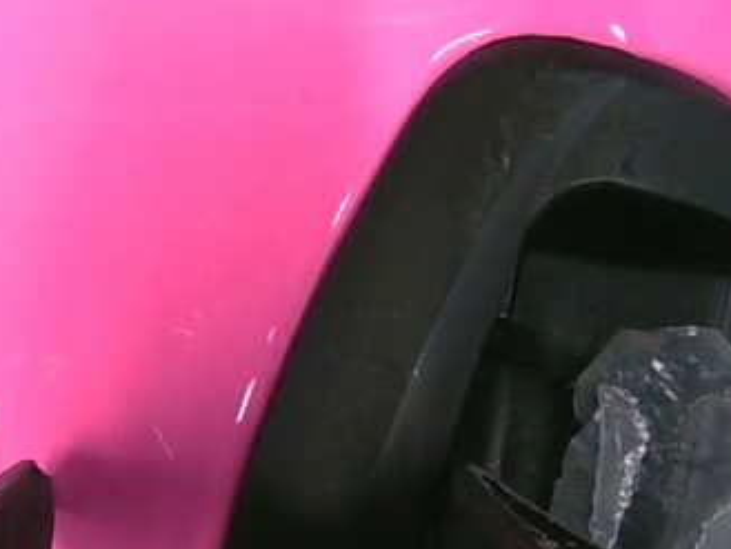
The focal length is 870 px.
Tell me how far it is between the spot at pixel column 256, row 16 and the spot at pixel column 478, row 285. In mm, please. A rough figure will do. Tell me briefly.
roughly 62 mm

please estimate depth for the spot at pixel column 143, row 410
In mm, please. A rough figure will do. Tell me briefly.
143 mm from the camera.

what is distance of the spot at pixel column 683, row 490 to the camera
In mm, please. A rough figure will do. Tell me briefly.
Estimated at 133 mm.

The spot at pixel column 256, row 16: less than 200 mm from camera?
yes

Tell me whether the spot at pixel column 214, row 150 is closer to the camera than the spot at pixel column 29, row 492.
no

